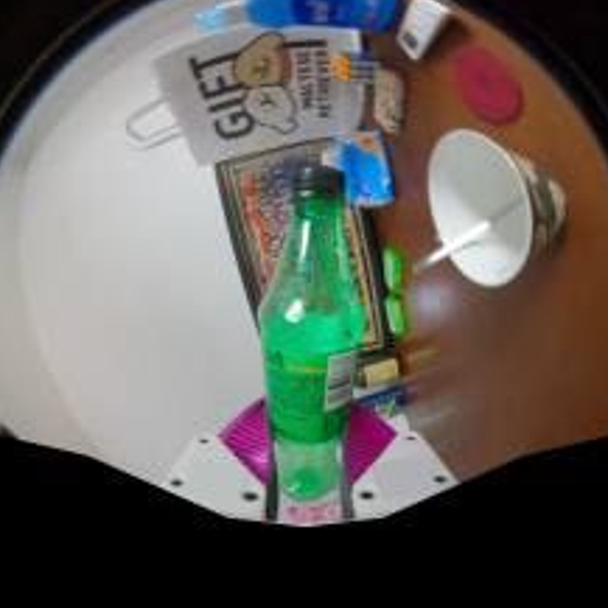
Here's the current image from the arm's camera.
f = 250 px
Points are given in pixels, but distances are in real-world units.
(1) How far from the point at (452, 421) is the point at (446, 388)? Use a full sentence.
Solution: A string stretched from the point at (446, 388) to the point at (452, 421) would measure 6.7 cm.
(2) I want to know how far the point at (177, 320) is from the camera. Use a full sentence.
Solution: From the viewpoint of this photo, the point at (177, 320) is 70.6 cm away.
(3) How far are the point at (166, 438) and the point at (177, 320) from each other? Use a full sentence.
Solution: As the crow flies, the point at (166, 438) to the point at (177, 320) is 62.1 cm.
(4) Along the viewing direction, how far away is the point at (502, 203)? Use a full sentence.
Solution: The range from the camera to the point at (502, 203) is 11.2 cm.
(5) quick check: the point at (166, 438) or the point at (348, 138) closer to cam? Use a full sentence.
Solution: Depth-wise, of the point at (166, 438) and the point at (348, 138), the nearer is the point at (348, 138).
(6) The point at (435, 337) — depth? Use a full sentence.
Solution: The distance from the camera to the point at (435, 337) is 37.8 cm.
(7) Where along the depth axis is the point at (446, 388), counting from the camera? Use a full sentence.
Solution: The image puts the point at (446, 388) at a depth of 35.5 cm.
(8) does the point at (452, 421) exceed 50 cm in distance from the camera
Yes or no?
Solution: no
